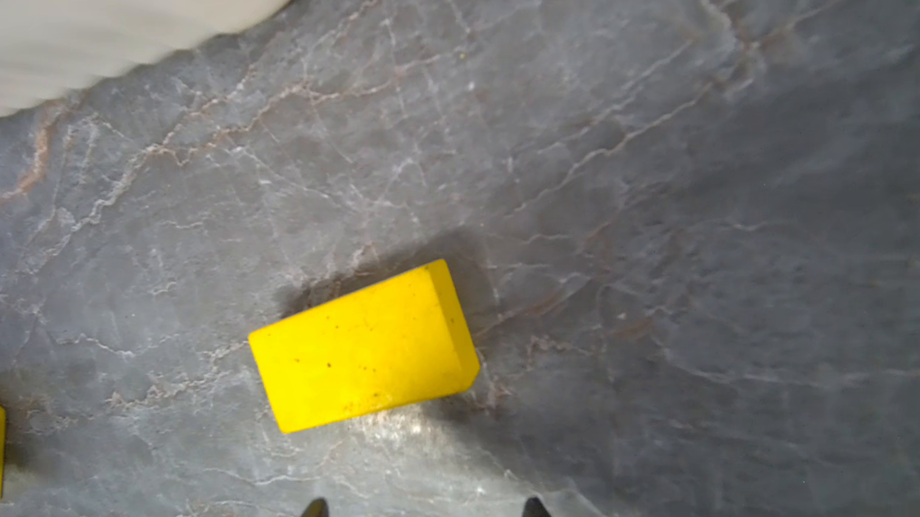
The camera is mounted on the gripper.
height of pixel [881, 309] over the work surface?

Its height is 0.0 centimeters.

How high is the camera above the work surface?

The camera is at 10.5 centimeters.

